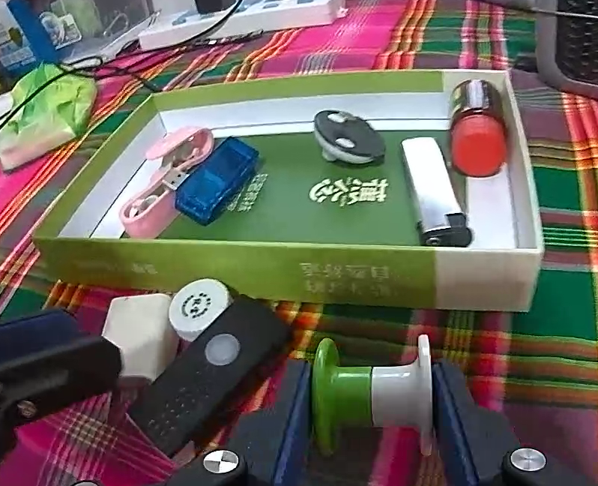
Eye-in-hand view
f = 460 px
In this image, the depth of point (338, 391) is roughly 11.2 cm.
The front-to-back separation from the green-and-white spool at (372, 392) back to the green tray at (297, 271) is 6.5 cm.
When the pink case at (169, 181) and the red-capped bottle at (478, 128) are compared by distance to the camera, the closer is the red-capped bottle.
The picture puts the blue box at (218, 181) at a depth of 24.0 cm.
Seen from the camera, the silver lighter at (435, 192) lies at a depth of 20.6 cm.
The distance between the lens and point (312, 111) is 28.6 cm.
